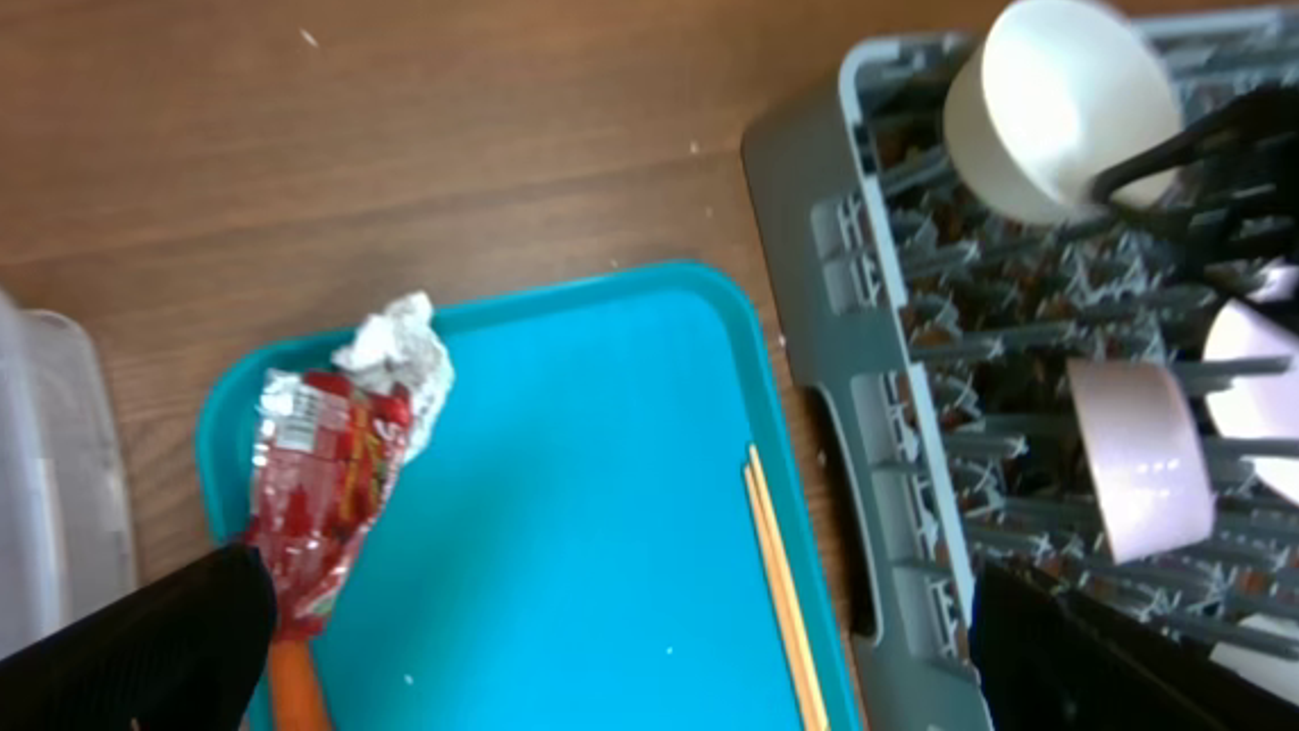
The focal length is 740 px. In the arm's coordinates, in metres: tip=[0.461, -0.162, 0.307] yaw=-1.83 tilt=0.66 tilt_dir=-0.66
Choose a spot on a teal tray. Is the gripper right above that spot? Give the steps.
Teal tray: at (555, 605)
Spot straight below the gripper: (453, 464)
Gap right in the image ~ 0.056 m
Gap up in the image ~ -0.075 m
Image right, in the arm's axes = (cos(yaw), sin(yaw)) = (cos(-1.83), sin(-1.83)) = (-0.256, -0.967)
Image up, in the arm's axes = (-sin(yaw), cos(yaw)) = (0.967, -0.256)
Move = gap right * image right + gap up * image up = 0.056 * (-0.256, -0.967) + (-0.075) * (0.967, -0.256) = (-0.087, -0.035) m
Target = tip + move = (0.461, -0.162) + (-0.087, -0.035) = (0.374, -0.197) m
Distance to move = sqrt((-0.087)**2 + (-0.035)**2) = 0.094 m
Lined up (within 0.02 m)? 0.094 >= 0.02, so no
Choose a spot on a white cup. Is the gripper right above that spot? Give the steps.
White cup: at (1063, 105)
Spot straight below the gripper: (453, 464)
Gap right in the image ~ 0.296 m
Gap up in the image ~ 0.189 m
Image right, in the arm's axes = (cos(yaw), sin(yaw)) = (cos(-1.83), sin(-1.83)) = (-0.256, -0.967)
Image up, in the arm's axes = (-sin(yaw), cos(yaw)) = (0.967, -0.256)
Move = gap right * image right + gap up * image up = 0.296 * (-0.256, -0.967) + 0.189 * (0.967, -0.256) = (0.107, -0.335) m
Target = tip + move = (0.461, -0.162) + (0.107, -0.335) = (0.568, -0.497) m
Distance to move = sqrt(0.107**2 + (-0.335)**2) = 0.352 m
Lined up (within 0.02 m)? 0.352 >= 0.02, so no
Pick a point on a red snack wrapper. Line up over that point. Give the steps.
Red snack wrapper: at (332, 439)
Spot straight below the gripper: (453, 464)
Gap right in the image ~ -0.060 m
Gap up in the image ~ 0.014 m
Image right, in the arm's axes = (cos(yaw), sin(yaw)) = (cos(-1.83), sin(-1.83)) = (-0.256, -0.967)
Image up, in the arm's axes = (-sin(yaw), cos(yaw)) = (0.967, -0.256)
Move = gap right * image right + gap up * image up = -0.060 * (-0.256, -0.967) + 0.014 * (0.967, -0.256) = (0.029, 0.054) m
Target = tip + move = (0.461, -0.162) + (0.029, 0.054) = (0.490, -0.108) m
Distance to move = sqrt(0.029**2 + 0.054**2) = 0.061 m
Lined up before the move (within 0.02 m)? 0.061 >= 0.02, so no
